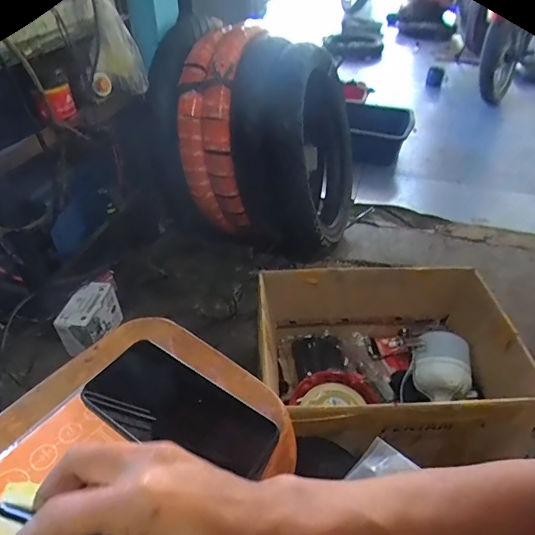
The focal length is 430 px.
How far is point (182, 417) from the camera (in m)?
0.38
